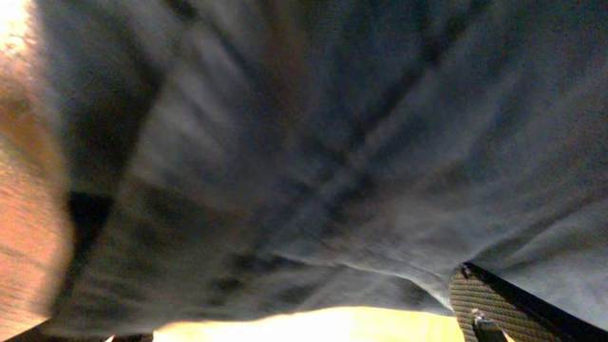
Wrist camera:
Question: Can you tell how far the surface at (465,270) is from the camera (meters)? Roughly is fine. Just the number.
Answer: 0.09

Question: What distance separates the surface at (483,317) from the camera (meters)? Roughly is fine. Just the number.
Answer: 0.08

